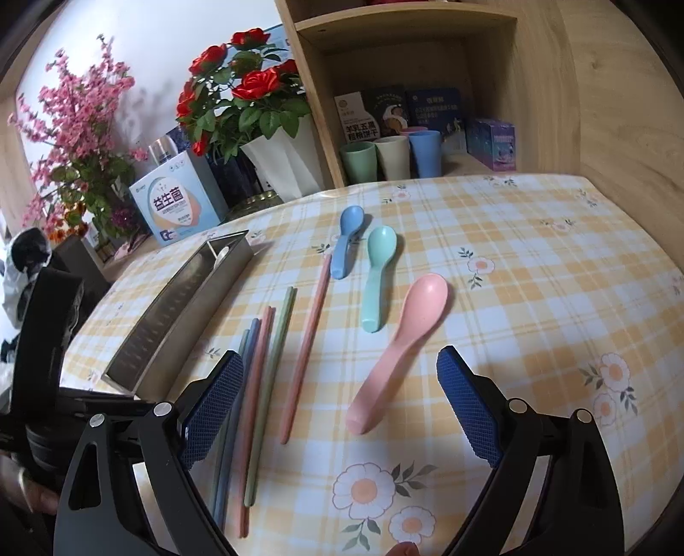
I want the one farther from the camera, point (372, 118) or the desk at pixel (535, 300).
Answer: Point (372, 118).
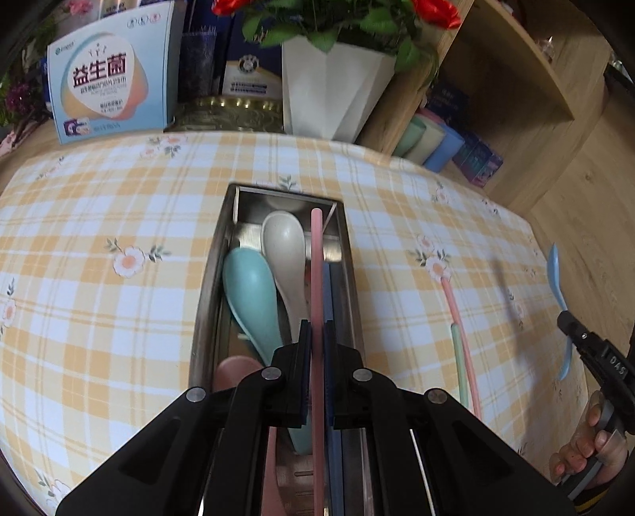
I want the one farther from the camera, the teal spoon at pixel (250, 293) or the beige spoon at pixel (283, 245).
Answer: The beige spoon.
